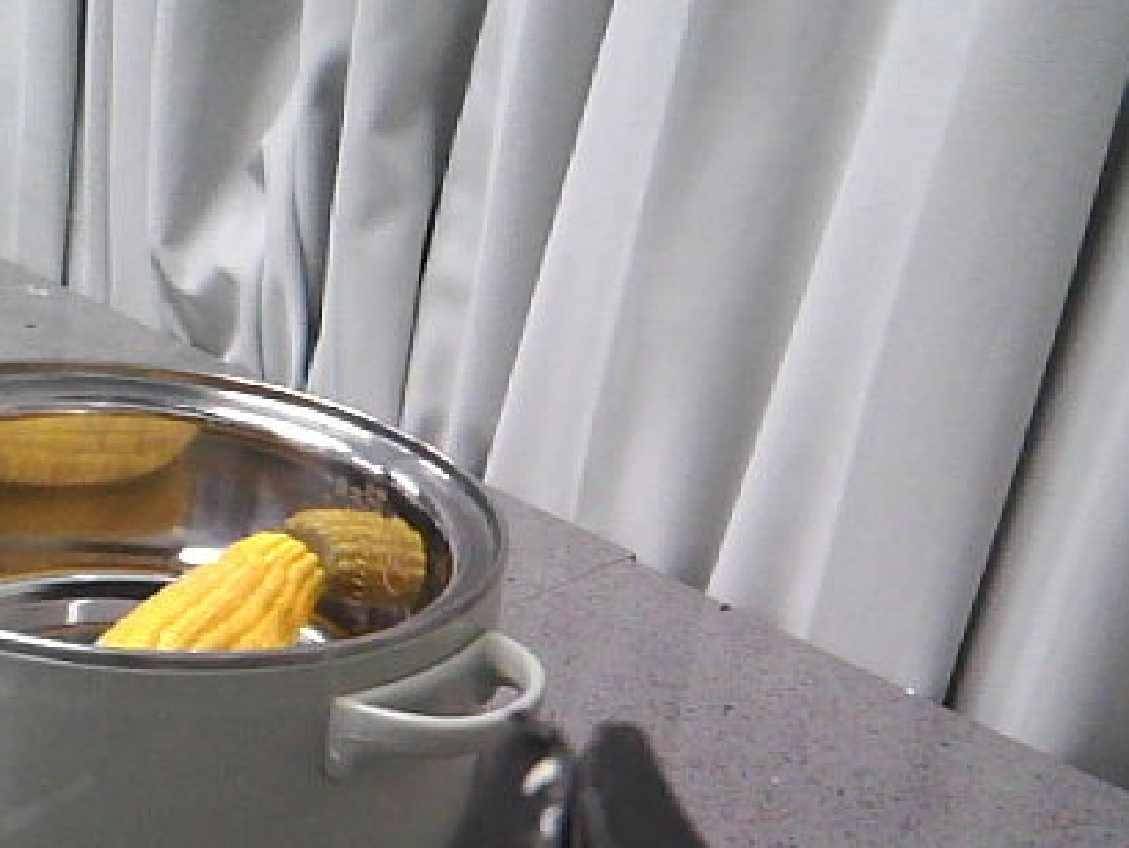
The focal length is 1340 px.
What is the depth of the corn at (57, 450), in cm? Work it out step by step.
Physical span ≈ 2.7 cm
Endpoints: (57, 417), (57, 485)
Span in the image = 485 - 417 = 68 px
Distance = focal length · physical span / span in the image = 1340 · 2.7 / 68 = 53.2 cm
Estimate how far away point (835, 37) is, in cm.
73.3
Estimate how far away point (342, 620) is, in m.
0.529
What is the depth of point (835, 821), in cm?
59.9
